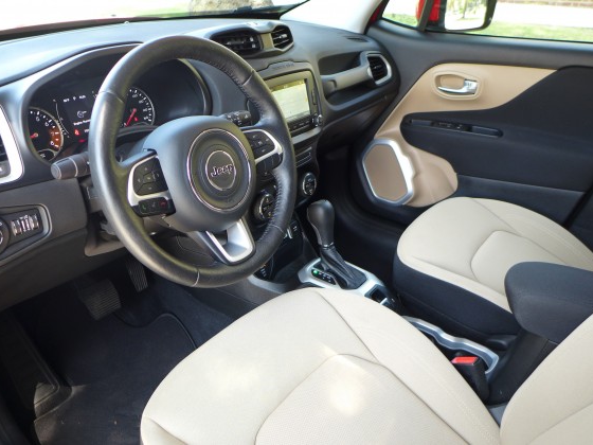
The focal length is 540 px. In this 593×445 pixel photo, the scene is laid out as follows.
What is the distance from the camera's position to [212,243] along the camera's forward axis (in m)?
1.08

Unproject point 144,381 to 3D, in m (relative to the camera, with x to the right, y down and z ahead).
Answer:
(-0.49, 0.52, 1.76)

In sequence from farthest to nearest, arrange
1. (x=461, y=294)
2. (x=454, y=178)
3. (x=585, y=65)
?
1. (x=454, y=178)
2. (x=585, y=65)
3. (x=461, y=294)

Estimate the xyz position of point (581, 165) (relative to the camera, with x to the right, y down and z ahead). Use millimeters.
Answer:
(947, -188, 1824)

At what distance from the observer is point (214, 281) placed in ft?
3.39

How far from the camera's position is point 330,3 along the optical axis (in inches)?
83.3

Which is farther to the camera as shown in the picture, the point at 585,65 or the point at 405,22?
the point at 405,22

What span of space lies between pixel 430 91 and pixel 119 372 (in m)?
1.49

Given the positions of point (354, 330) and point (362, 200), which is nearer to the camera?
point (354, 330)

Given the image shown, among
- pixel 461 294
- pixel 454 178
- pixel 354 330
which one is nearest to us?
pixel 354 330

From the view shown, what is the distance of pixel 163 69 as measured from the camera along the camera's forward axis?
4.33 ft

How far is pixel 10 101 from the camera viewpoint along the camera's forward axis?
100 centimetres

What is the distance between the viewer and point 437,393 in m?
1.05

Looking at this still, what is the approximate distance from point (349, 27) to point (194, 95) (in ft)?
3.30

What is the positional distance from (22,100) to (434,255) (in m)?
1.09

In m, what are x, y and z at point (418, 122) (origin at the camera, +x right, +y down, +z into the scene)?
(0.48, -0.39, 2.13)

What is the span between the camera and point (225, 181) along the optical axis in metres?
1.05

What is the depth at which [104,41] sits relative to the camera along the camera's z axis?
1.22 metres

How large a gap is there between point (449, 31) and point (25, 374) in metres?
1.86

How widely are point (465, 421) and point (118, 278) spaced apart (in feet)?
4.38

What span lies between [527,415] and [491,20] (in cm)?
154

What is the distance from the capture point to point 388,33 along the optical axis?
2.13 m

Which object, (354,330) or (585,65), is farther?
(585,65)
